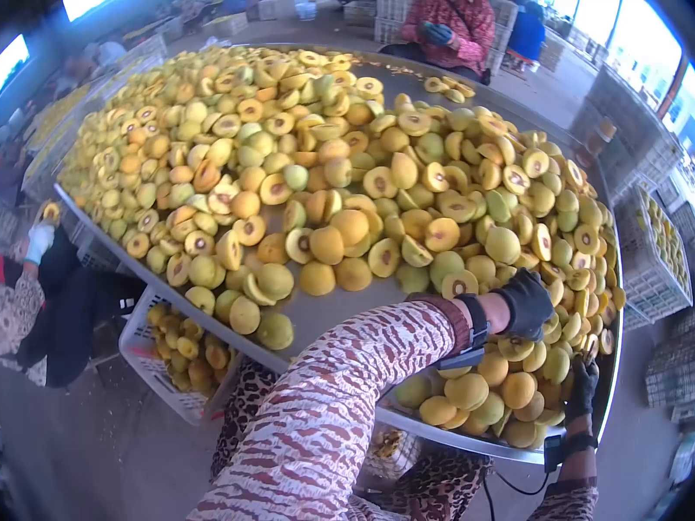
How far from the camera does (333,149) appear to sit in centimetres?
52.0

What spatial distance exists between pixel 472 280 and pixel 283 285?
310 mm

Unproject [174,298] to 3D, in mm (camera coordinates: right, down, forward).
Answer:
(-317, 67, 412)

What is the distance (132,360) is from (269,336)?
0.46 m

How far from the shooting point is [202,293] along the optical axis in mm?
413

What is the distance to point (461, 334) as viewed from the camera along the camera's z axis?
0.27m

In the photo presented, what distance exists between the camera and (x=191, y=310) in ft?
1.32

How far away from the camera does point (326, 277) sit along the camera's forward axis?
0.46 metres

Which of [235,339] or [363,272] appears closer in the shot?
[235,339]

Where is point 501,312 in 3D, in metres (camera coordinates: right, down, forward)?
(0.191, 0.062, 0.286)

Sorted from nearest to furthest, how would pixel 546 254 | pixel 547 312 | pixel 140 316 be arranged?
pixel 547 312
pixel 546 254
pixel 140 316

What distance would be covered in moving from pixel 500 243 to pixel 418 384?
27.9cm

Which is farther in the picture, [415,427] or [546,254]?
[546,254]

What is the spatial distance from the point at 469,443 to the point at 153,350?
87.2 cm

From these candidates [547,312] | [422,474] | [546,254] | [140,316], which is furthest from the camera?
[140,316]

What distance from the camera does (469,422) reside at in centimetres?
34.1

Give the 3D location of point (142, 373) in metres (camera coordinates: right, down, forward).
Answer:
(-0.523, 0.286, 0.485)

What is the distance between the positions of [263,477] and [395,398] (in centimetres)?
34.0

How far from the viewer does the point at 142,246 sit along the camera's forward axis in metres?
0.47

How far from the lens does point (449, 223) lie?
1.439 ft

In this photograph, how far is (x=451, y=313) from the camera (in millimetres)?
271

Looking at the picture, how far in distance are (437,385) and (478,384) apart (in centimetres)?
8.1
